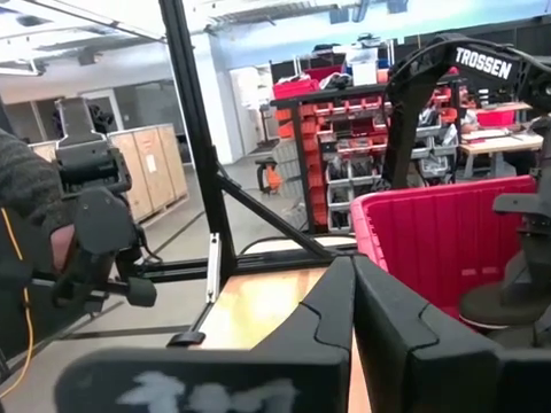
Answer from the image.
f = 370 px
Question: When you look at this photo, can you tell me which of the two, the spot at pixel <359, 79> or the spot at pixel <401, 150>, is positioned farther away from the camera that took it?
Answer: spot at pixel <359, 79>

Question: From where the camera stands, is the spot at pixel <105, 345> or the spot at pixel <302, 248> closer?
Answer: spot at pixel <302, 248>

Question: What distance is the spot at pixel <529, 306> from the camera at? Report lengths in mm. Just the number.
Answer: 403

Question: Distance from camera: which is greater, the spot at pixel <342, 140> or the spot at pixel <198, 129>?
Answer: spot at pixel <342, 140>

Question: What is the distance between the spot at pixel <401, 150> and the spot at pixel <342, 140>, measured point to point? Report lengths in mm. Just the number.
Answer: 1830

